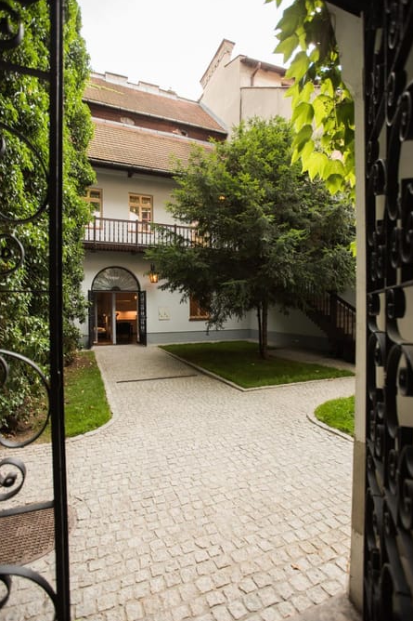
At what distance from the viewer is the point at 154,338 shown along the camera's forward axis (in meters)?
15.2

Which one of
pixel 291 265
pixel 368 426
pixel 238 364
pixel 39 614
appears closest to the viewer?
pixel 368 426

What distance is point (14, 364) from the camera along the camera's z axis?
13.5ft

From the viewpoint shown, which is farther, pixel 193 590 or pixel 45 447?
pixel 45 447

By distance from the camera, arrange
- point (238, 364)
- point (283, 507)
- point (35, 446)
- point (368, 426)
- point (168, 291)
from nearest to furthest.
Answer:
point (368, 426) → point (283, 507) → point (35, 446) → point (238, 364) → point (168, 291)

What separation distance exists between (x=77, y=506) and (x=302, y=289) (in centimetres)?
731

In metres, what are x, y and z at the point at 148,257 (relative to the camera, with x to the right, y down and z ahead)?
(-1.78, -1.61, 9.92)

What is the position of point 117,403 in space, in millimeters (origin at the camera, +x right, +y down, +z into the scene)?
(-1739, 1822, 6221)

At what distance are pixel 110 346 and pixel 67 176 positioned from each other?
8.98m

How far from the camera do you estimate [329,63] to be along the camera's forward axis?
2.07 metres

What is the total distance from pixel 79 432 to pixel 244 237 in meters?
5.94

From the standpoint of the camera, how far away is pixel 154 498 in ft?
10.3

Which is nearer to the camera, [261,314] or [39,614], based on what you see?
[39,614]

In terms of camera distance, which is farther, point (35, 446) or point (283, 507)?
point (35, 446)

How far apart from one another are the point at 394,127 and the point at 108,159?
49.9 feet

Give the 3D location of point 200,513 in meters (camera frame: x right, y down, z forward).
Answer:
(-0.06, 1.85, 2.90)

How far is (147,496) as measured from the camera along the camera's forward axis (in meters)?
3.16

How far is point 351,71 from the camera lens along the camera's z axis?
1.61m

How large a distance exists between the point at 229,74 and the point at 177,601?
71.2 ft

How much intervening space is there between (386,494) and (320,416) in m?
4.84

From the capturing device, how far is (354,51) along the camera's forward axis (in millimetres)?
1576

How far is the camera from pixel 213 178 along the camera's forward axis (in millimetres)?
9044

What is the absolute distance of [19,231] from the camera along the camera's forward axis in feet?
13.9
